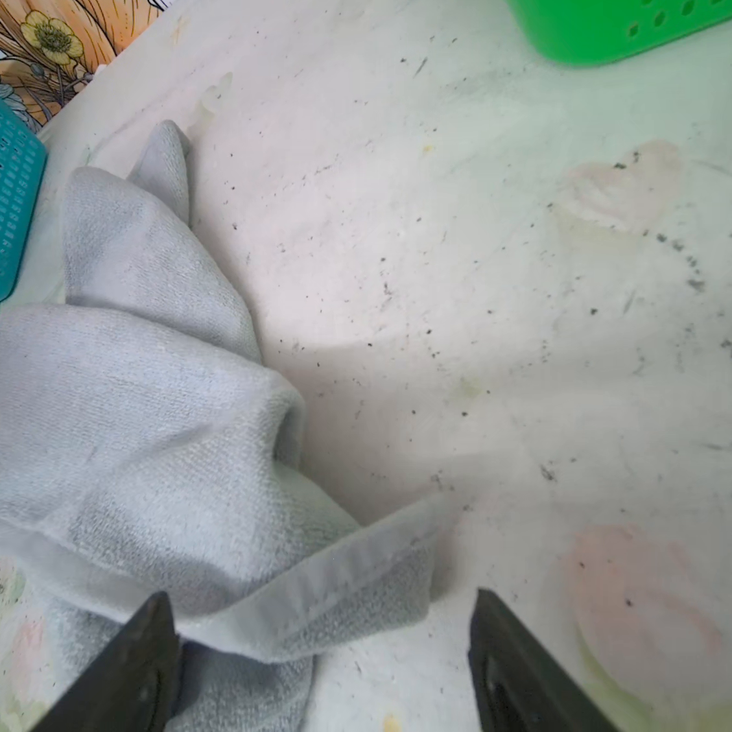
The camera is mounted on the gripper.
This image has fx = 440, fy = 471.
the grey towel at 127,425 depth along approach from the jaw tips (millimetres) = 125
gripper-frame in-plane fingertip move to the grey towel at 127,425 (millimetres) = left: 97 and down: 38
